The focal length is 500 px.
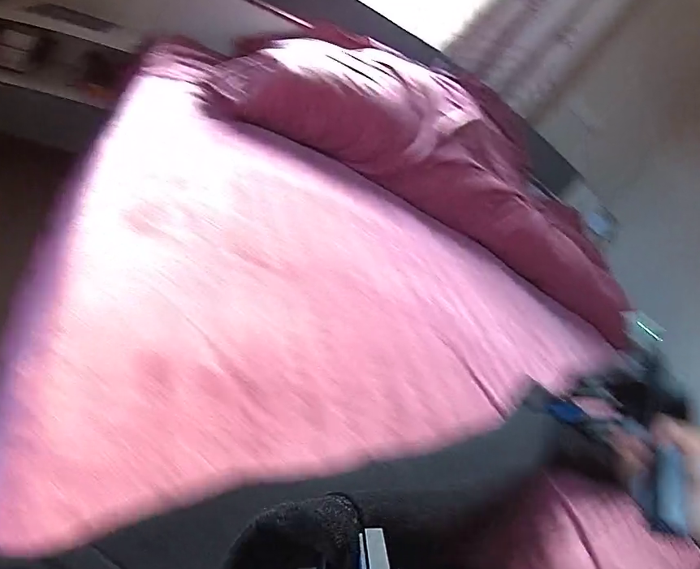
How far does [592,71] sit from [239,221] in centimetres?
199.4

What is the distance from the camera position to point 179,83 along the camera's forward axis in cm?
95.5

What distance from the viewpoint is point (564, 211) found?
6.008 ft

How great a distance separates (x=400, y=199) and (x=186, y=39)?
33.71 inches

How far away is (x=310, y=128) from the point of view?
962mm

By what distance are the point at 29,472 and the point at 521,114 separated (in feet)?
6.532

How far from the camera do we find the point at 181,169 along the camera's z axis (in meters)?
0.600

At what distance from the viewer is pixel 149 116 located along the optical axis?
2.313 feet

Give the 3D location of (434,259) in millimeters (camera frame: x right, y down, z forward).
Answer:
(147, -47, 885)

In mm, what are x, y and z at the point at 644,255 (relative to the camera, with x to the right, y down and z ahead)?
(1390, -213, 2114)

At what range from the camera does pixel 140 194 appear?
499 millimetres

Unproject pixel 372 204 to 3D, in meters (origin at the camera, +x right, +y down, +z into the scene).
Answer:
(0.041, -0.148, 0.922)

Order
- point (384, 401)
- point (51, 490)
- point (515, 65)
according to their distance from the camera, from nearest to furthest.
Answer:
1. point (51, 490)
2. point (384, 401)
3. point (515, 65)

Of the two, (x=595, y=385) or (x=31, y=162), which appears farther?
(x=31, y=162)

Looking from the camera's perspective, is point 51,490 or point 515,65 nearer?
point 51,490

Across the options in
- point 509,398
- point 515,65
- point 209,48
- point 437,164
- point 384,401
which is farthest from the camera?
point 515,65

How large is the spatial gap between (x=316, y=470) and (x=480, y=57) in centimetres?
174.6

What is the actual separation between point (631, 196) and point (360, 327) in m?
2.363

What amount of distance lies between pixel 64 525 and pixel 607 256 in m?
2.590

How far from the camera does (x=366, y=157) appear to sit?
1.027m

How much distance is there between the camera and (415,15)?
1580 mm

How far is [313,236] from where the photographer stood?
642 mm

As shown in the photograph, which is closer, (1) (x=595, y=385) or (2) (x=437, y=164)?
(1) (x=595, y=385)
